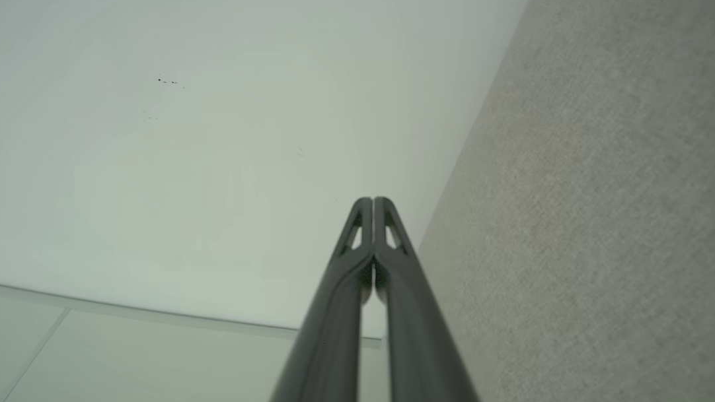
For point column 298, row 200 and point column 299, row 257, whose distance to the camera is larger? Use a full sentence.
Between point column 298, row 200 and point column 299, row 257, the more distant from the lens is point column 299, row 257.
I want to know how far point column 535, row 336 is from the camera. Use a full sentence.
As far as I can tell, point column 535, row 336 is 20.2 centimetres from the camera.
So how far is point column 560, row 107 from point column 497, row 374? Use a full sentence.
Measured in 3D, the distance from point column 560, row 107 to point column 497, row 374 is 19.4 centimetres.
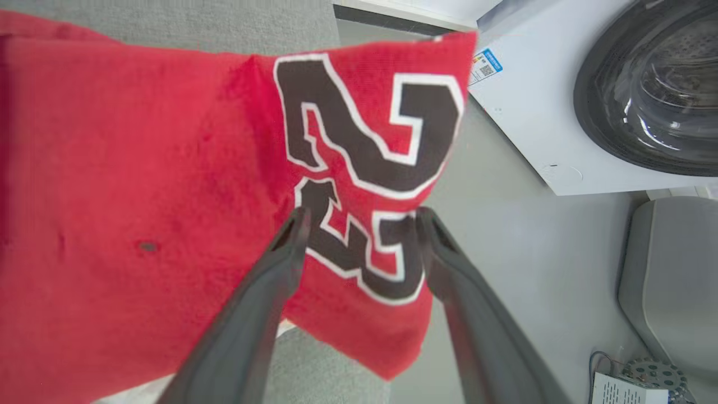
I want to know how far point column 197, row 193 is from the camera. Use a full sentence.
As far as I can tell, point column 197, row 193 is 15.3 centimetres from the camera.
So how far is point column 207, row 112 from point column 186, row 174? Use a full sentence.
Measured in 3D, the distance from point column 207, row 112 to point column 186, row 174 is 3.7 centimetres.
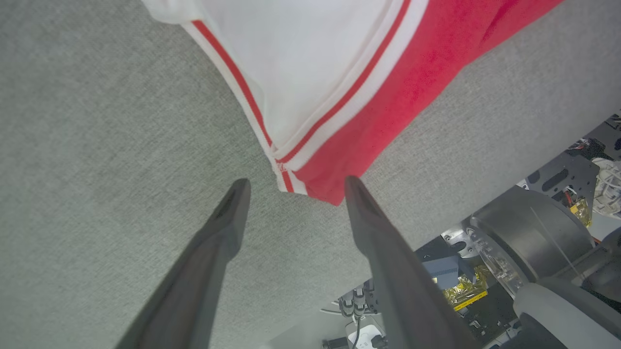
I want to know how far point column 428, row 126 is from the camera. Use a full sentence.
As far as I can tell, point column 428, row 126 is 12.9 centimetres from the camera.
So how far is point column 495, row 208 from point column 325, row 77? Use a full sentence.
Measured in 3D, the distance from point column 495, row 208 to point column 325, row 77 is 39.0 centimetres.
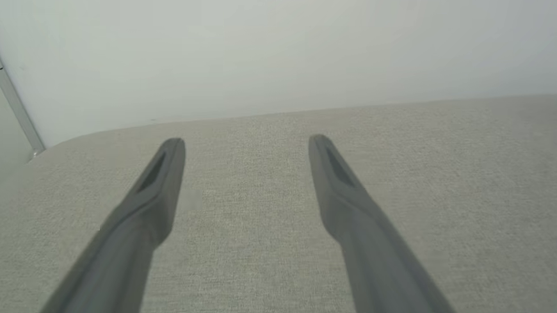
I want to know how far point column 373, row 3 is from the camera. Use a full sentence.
As far as I can tell, point column 373, row 3 is 54.8 centimetres from the camera.
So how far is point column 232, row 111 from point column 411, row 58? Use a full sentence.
Measured in 3D, the distance from point column 232, row 111 to point column 411, row 58 is 37.6 centimetres.
